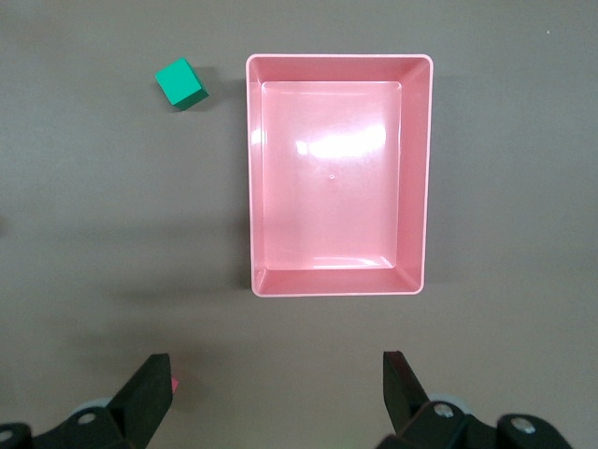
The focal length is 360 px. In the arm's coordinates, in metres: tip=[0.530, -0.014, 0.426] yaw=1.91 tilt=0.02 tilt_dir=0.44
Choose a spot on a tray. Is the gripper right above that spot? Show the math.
Tray: pixel (425, 178)
Where the gripper would land: (291, 226)
Error right in the image ~ 0.183 m
Error up in the image ~ 0.076 m
Image right, in the arm's axes = (cos(yaw), sin(yaw)) = (cos(1.91), sin(1.91)) = (-0.333, 0.943)
Image up, in the arm's axes = (-sin(yaw), cos(yaw)) = (-0.943, -0.333)
Move = error right * image right + error up * image up = 0.183 * (-0.333, 0.943) + 0.076 * (-0.943, -0.333) = (-0.133, 0.147) m
Target = tip + move = (0.530, -0.014) + (-0.133, 0.147) = (0.397, 0.133) m
Distance to move = sqrt((-0.133)**2 + 0.147**2) = 0.198 m
Lined up (within 0.02 m)? 0.198 >= 0.02, so no
